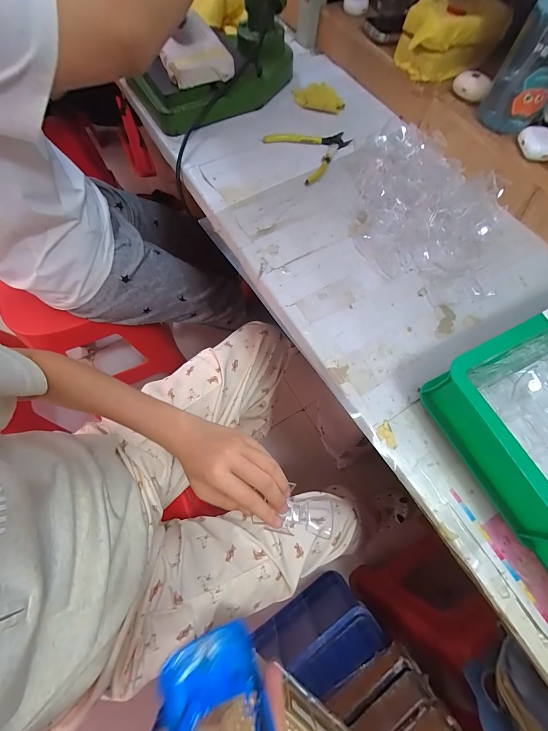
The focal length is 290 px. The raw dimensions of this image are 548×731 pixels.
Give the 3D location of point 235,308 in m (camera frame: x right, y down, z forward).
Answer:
(-0.114, -0.167, 0.860)

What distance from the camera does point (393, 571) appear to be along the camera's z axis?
83.0 cm

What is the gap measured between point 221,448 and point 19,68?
43.3 centimetres

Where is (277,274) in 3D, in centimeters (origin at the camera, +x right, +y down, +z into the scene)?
(0.5, -12.8, 41.7)

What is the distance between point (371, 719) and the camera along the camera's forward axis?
438mm

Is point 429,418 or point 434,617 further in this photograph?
point 434,617

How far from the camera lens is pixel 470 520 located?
1.000ft

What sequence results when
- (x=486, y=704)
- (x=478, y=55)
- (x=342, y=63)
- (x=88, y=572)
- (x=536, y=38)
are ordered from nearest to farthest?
1. (x=88, y=572)
2. (x=536, y=38)
3. (x=486, y=704)
4. (x=478, y=55)
5. (x=342, y=63)

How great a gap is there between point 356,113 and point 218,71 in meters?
0.270

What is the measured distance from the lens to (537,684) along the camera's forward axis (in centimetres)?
42.6

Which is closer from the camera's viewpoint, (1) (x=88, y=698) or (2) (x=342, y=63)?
(1) (x=88, y=698)

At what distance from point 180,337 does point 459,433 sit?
3.258 ft

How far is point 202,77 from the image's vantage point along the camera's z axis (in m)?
0.496

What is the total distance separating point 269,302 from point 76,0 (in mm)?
357

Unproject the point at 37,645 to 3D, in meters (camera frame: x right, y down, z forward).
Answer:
(-0.232, 0.274, 0.289)

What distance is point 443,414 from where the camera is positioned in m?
0.334

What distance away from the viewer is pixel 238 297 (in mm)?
870

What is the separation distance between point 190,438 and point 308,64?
86.1 cm

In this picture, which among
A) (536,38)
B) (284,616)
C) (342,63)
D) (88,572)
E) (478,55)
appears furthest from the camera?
(284,616)

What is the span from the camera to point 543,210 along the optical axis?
0.453 m

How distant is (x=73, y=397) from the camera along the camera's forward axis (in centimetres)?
33.5

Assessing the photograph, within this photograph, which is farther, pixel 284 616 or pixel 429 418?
pixel 284 616

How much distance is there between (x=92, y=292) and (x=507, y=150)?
2.508 feet
